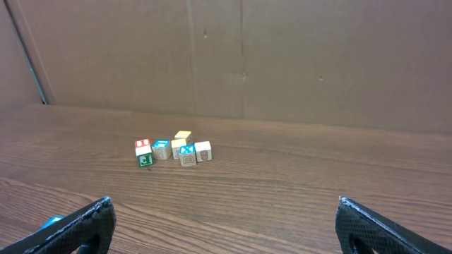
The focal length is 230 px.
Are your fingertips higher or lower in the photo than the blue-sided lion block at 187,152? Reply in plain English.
The fingertips are lower in the photo.

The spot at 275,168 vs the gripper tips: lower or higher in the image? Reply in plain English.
The spot at 275,168 is higher in the image.

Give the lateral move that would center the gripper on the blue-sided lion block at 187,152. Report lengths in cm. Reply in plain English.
Lining my fingers up with the blue-sided lion block at 187,152 takes a sideways move of 7.3 centimeters to the left.

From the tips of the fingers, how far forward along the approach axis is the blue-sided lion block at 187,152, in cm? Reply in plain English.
The approach-axis offset between the TCP and the blue-sided lion block at 187,152 is 31.5 centimeters.

